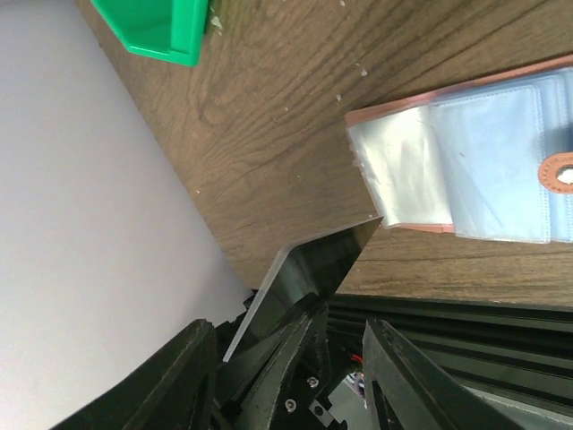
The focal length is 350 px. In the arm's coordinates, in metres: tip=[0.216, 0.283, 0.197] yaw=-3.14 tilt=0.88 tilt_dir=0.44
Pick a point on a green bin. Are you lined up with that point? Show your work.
Green bin: at (156, 29)
Spot straight below the gripper: (539, 122)
Error right in the picture: about -0.348 m
Error up in the picture: about -0.020 m (as if seen from straight overhead; perspective puts the point's pixel above the landing spot)
Picture right, in the arm's axes = (cos(yaw), sin(yaw)) = (cos(-3.14), sin(-3.14)) = (-1.000, -0.002)
Picture up, in the arm's axes = (-sin(yaw), cos(yaw)) = (0.002, -1.000)
Move = error right * picture right + error up * picture up = -0.348 * (-1.000, -0.002) + (-0.020) * (0.002, -1.000) = (0.348, 0.021) m
New position = tip + move = (0.216, 0.283) + (0.348, 0.021) = (0.564, 0.304) m
Distance to move = sqrt(0.348^2 + 0.021^2) = 0.349 m
Lined up (within 0.02 m)? 0.349 >= 0.02, so no
